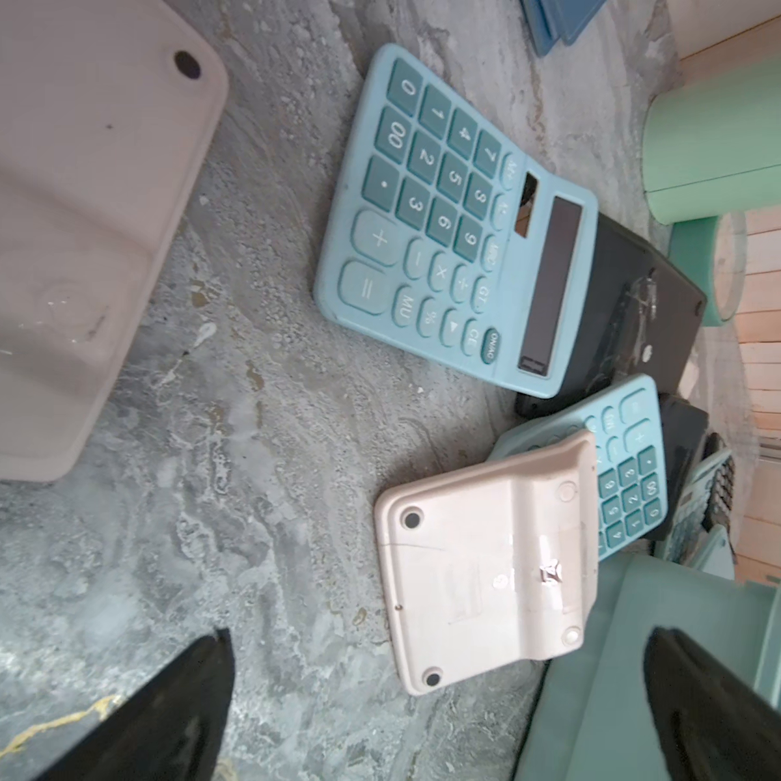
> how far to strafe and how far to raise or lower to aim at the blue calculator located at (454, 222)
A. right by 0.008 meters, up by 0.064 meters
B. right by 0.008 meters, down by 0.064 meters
A.
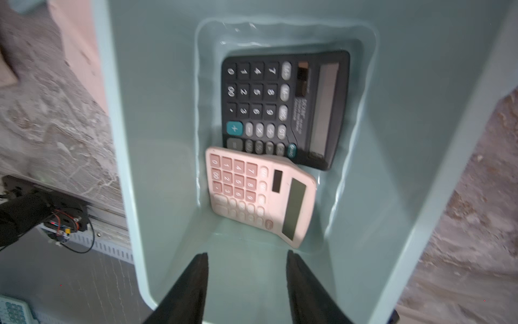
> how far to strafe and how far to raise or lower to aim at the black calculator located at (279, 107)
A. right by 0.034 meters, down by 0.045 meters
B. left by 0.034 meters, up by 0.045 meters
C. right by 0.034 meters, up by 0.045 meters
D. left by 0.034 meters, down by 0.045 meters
C.
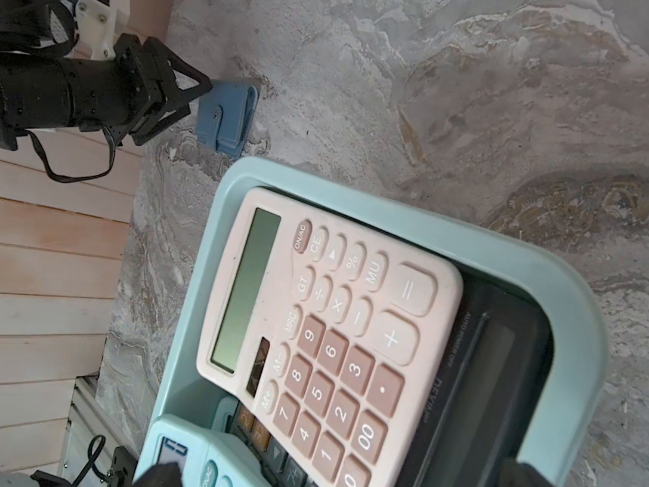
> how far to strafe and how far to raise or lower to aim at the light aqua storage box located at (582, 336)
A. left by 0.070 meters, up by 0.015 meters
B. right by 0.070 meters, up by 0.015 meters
B.
